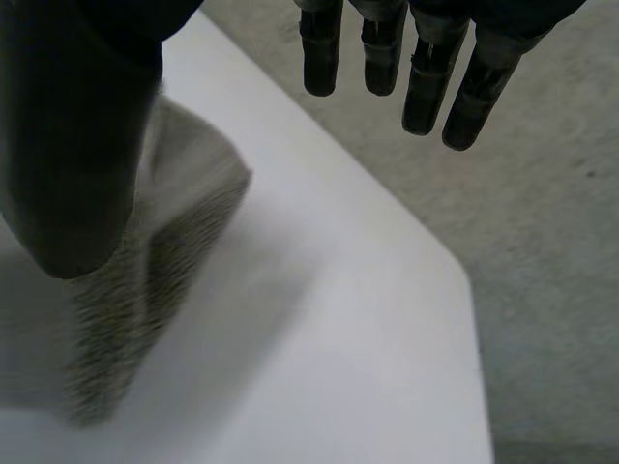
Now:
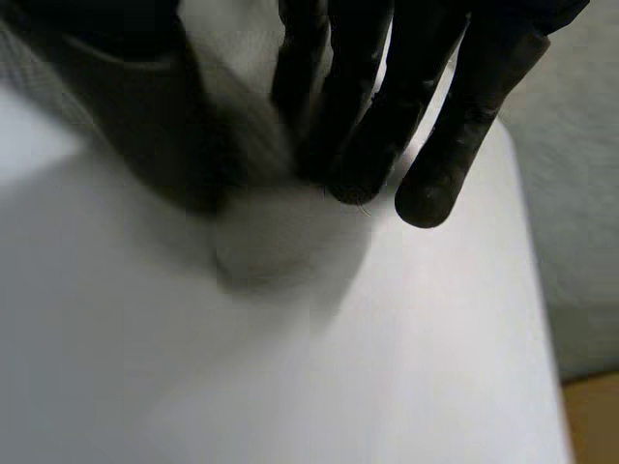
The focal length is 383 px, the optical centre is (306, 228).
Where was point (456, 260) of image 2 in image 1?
out of view
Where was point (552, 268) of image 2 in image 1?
[523, 404]
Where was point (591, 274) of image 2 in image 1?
[563, 412]
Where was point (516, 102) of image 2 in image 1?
[473, 243]
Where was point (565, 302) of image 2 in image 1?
[539, 440]
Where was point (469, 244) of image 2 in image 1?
out of view
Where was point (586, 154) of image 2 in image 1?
[544, 295]
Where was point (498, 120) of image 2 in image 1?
[456, 260]
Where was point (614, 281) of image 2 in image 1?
[587, 422]
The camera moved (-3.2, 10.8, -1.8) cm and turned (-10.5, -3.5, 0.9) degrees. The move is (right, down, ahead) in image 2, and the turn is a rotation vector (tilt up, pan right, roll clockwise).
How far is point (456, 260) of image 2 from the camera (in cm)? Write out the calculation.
Same point in image 1: out of view, so can't triangulate
Depth by eye: about 24.1 cm
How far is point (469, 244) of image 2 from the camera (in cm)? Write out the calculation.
Same point in image 1: out of view, so can't triangulate
Depth by eye: about 26.6 cm
